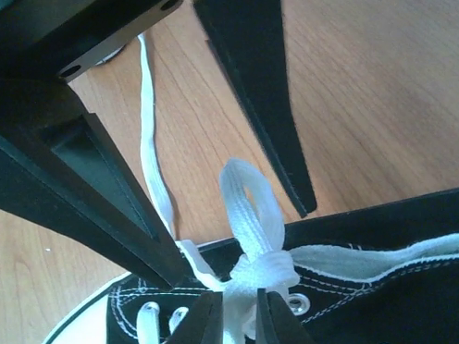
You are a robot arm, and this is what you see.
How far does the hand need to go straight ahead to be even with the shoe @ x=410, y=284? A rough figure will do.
0.03 m

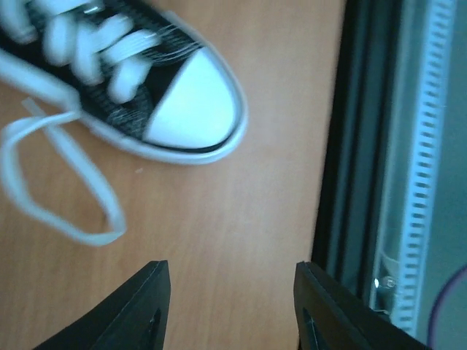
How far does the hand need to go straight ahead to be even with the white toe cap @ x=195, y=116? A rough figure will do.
0.10 m

